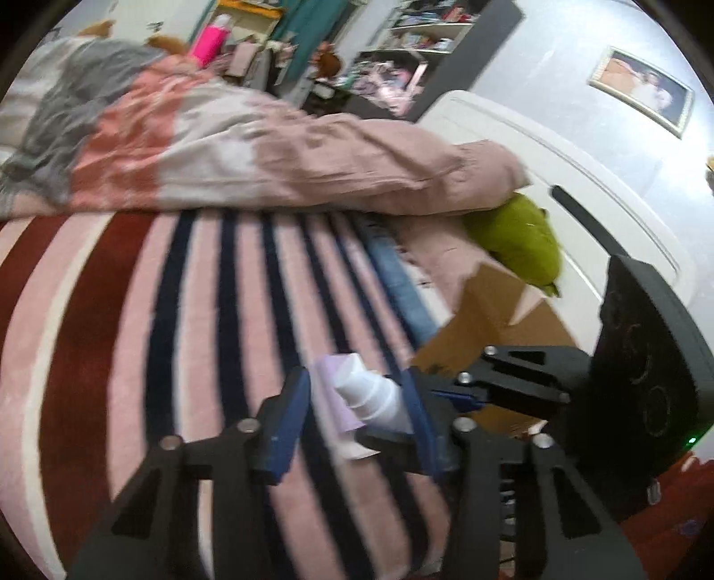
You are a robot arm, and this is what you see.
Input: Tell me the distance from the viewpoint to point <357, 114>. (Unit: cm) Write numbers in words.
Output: one hundred seventeen centimetres
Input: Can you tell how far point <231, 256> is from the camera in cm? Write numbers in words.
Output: thirty-four centimetres
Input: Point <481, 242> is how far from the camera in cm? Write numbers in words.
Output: seventy centimetres
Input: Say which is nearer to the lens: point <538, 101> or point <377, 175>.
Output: point <377, 175>
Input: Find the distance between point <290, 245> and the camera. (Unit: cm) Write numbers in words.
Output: forty-three centimetres
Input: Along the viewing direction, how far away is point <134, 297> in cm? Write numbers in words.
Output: twenty-two centimetres
